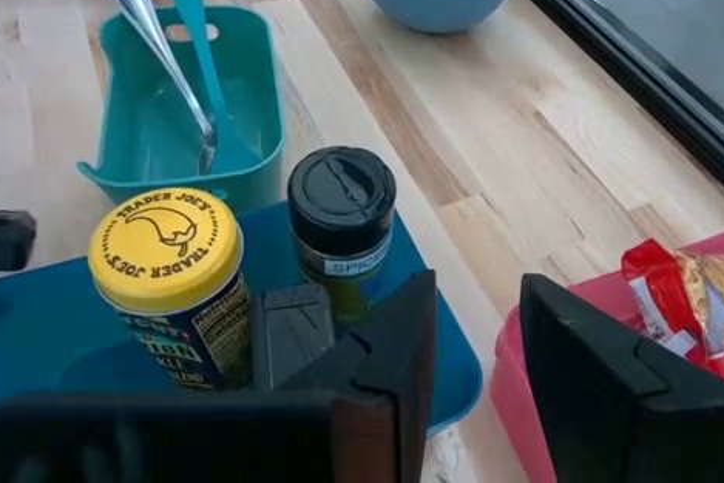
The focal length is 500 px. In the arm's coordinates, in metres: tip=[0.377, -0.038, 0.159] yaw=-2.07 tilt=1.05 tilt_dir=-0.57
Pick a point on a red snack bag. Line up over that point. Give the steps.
Red snack bag: at (720, 315)
Going straight down, the gripper lands at: (411, 469)
Gap right in the image ≈ 0.123 m
Gap up in the image ≈ 0.046 m
Image right, in the arm's axes = (cos(yaw), sin(yaw)) = (cos(-2.07), sin(-2.07)) = (-0.479, -0.878)
Image up, in the arm's axes = (-sin(yaw), cos(yaw)) = (0.878, -0.479)
Move = gap right × image right + gap up × image up = 0.123 × (-0.479, -0.878) + 0.046 × (0.878, -0.479) = (-0.019, -0.130) m
Goal = tip + move = (0.377, -0.038) + (-0.019, -0.130) = (0.358, -0.168) m
Distance to move = √((-0.019)² + (-0.130)²) = 0.131 m
Already lined up (within 0.02 m)? 0.131 ≥ 0.02, so no
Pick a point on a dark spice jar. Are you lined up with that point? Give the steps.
Dark spice jar: at (343, 182)
Going straight down, the gripper lands at: (411, 469)
Gap right in the image ≈ -0.041 m
Gap up in the image ≈ 0.083 m
Image right, in the arm's axes = (cos(yaw), sin(yaw)) = (cos(-2.07), sin(-2.07)) = (-0.479, -0.878)
Image up, in the arm's axes = (-sin(yaw), cos(yaw)) = (0.878, -0.479)
Move = gap right × image right + gap up × image up = -0.041 × (-0.479, -0.878) + 0.083 × (0.878, -0.479) = (0.093, -0.004) m
Goal = tip + move = (0.377, -0.038) + (0.093, -0.004) = (0.470, -0.042) m
Distance to move = √(0.093² + (-0.004)²) = 0.093 m
Lined up (within 0.02 m)? 0.093 ≥ 0.02, so no
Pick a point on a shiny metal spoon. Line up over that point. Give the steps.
Shiny metal spoon: at (144, 20)
Going straight down, the gripper lands at: (411, 469)
Gap right in the image ≈ -0.178 m
Gap up in the image ≈ 0.223 m
Image right, in the arm's axes = (cos(yaw), sin(yaw)) = (cos(-2.07), sin(-2.07)) = (-0.479, -0.878)
Image up, in the arm's axes = (-sin(yaw), cos(yaw)) = (0.878, -0.479)
Move = gap right × image right + gap up × image up = -0.178 × (-0.479, -0.878) + 0.223 × (0.878, -0.479) = (0.281, 0.049) m
Goal = tip + move = (0.377, -0.038) + (0.281, 0.049) = (0.658, 0.011) m
Distance to move = √(0.281² + 0.049²) = 0.285 m
Already lined up (within 0.02 m)? 0.285 ≥ 0.02, so no
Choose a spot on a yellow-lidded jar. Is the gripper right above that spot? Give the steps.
Yellow-lidded jar: at (164, 253)
Going straight down, the gripper lands at: (411, 469)
Gap right in the image ≈ -0.096 m
Gap up in the image ≈ 0.040 m
Image right, in the arm's axes = (cos(yaw), sin(yaw)) = (cos(-2.07), sin(-2.07)) = (-0.479, -0.878)
Image up, in the arm's axes = (-sin(yaw), cos(yaw)) = (0.878, -0.479)
Move = gap right × image right + gap up × image up = -0.096 × (-0.479, -0.878) + 0.040 × (0.878, -0.479) = (0.081, 0.065) m
Goal = tip + move = (0.377, -0.038) + (0.081, 0.065) = (0.458, 0.027) m
Distance to move = √(0.081² + 0.065²) = 0.104 m
Lined up (within 0.02 m)? 0.104 ≥ 0.02, so no
